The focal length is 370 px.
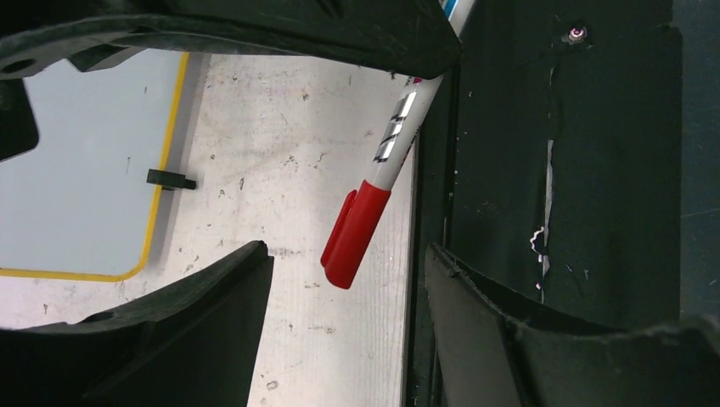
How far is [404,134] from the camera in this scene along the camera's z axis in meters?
0.118

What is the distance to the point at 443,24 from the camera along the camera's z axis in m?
0.099

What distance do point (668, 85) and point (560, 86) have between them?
59 millimetres

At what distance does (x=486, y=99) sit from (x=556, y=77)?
0.150 ft

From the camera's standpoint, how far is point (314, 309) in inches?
11.58

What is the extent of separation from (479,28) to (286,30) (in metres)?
0.223

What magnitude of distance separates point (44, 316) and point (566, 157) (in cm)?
54.8

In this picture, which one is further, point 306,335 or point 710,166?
point 306,335

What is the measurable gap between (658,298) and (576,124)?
116 millimetres

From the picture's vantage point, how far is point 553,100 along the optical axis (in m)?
0.244

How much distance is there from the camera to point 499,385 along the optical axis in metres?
0.065

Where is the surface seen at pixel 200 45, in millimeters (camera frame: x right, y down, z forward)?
(-41, -42, 95)

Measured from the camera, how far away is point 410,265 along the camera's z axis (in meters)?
0.270

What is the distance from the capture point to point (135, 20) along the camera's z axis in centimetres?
8.3

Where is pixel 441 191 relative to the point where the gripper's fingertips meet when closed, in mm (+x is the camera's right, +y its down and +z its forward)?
(66, -29, 118)

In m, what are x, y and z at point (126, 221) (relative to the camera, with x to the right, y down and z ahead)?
(-0.207, 0.012, 0.325)

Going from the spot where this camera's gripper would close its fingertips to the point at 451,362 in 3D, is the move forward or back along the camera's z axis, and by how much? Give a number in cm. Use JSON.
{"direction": "back", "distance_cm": 4.7}

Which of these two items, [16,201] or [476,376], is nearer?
[476,376]

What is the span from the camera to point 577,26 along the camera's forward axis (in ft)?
0.793

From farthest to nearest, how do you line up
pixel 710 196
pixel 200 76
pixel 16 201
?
pixel 200 76 > pixel 16 201 > pixel 710 196

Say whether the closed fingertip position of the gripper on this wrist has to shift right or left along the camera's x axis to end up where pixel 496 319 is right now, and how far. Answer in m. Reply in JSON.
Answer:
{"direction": "right", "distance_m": 0.032}

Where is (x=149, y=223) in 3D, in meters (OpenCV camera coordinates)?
(-0.192, 0.014, 0.335)

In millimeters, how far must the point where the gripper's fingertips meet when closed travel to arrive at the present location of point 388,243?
131

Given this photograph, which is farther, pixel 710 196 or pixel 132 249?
pixel 132 249

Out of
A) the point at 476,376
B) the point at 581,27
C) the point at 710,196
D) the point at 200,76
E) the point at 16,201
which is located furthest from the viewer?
the point at 200,76

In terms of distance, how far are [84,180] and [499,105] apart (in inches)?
13.34

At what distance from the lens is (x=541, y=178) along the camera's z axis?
0.243 meters
